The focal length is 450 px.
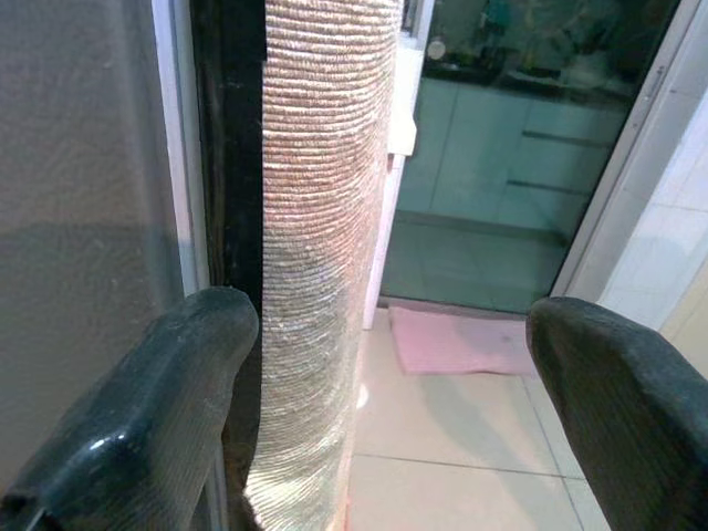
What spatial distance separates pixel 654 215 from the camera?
3.718 feet

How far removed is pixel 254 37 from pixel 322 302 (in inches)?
2.76

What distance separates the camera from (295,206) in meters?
0.11

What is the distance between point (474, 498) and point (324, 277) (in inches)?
41.20

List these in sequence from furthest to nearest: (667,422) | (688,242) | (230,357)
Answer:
1. (688,242)
2. (230,357)
3. (667,422)

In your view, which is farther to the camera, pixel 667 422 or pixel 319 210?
pixel 319 210

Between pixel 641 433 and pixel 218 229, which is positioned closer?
pixel 641 433

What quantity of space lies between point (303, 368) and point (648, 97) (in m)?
1.30

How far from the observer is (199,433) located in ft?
0.24

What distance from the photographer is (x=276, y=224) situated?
0.11 m

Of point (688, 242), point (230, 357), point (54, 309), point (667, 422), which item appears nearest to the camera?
point (667, 422)

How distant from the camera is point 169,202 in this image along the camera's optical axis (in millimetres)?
107

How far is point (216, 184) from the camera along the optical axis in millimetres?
102

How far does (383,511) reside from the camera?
957mm

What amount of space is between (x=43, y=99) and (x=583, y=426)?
12.2cm

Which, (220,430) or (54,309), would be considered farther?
(54,309)

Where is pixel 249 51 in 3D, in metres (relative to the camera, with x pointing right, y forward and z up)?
(-0.021, 0.087, 0.042)

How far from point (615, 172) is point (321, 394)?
4.318 feet

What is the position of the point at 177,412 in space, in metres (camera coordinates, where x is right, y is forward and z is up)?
(-0.026, 0.064, -0.021)

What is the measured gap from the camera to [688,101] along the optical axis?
3.368 feet

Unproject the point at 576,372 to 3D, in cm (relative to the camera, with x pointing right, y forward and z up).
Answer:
(4.1, 8.2, -1.9)

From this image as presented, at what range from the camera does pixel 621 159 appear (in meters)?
1.19

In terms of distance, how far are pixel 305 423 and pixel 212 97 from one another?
107 mm
